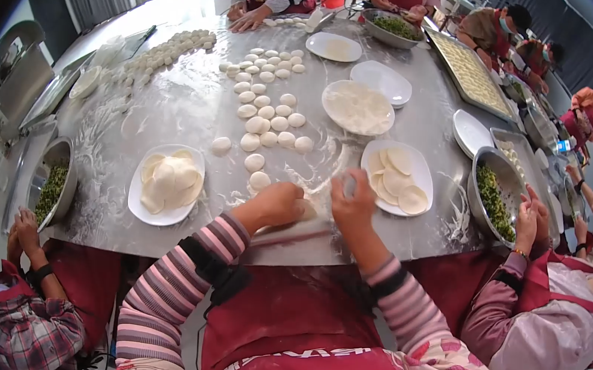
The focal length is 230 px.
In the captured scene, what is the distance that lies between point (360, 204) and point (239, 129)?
13.15 inches

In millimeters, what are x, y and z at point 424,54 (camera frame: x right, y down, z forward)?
(565, -604, 798)

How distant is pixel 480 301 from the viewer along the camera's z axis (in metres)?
0.28

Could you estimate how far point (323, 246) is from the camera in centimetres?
41.3

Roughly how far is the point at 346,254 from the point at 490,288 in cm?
30.6

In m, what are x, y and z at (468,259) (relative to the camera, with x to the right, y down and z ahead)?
(0.490, 0.206, 0.497)

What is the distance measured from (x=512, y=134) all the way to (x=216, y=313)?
1160mm

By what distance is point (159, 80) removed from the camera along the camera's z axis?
0.58m

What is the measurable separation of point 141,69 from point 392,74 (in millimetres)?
860

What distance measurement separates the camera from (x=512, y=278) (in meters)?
0.26

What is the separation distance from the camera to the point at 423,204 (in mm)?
450

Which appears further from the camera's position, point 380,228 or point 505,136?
point 505,136

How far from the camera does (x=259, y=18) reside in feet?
2.42

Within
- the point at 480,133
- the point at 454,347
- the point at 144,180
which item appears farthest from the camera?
the point at 480,133

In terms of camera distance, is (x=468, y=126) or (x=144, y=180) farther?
(x=468, y=126)

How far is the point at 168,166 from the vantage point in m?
0.42

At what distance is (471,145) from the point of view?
537 mm

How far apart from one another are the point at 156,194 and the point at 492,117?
1.21 metres

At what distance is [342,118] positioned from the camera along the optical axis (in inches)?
18.83

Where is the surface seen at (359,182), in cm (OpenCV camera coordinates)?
(9.3, -0.4, 33.2)

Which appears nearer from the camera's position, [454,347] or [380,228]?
[454,347]

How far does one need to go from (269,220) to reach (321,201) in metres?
0.15

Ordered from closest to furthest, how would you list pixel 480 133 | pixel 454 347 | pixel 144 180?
1. pixel 454 347
2. pixel 144 180
3. pixel 480 133
